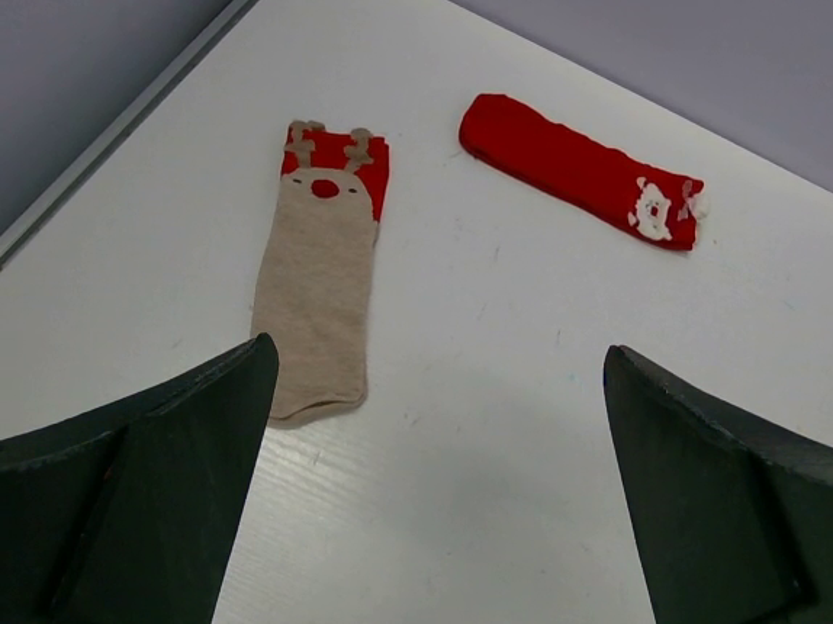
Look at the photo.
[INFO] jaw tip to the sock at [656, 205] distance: 17.0 in.
